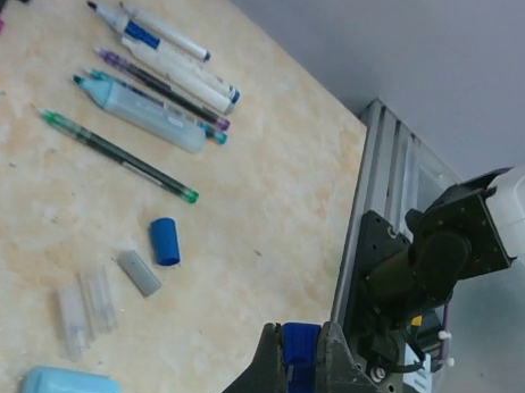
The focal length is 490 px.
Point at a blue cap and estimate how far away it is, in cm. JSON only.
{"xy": [163, 226], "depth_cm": 33.9}
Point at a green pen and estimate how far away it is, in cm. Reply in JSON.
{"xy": [59, 123], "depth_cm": 32.5}
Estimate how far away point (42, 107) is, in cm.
32.8
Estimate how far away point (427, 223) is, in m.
0.391
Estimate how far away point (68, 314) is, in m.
0.278
